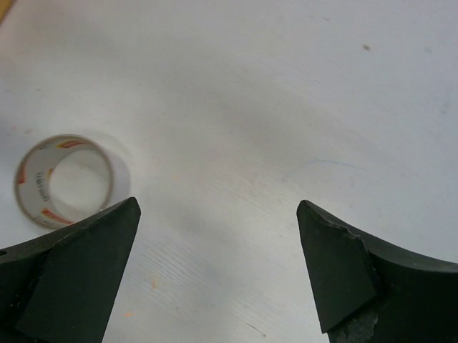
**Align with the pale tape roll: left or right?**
Left

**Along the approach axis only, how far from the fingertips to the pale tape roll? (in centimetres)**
8.4cm

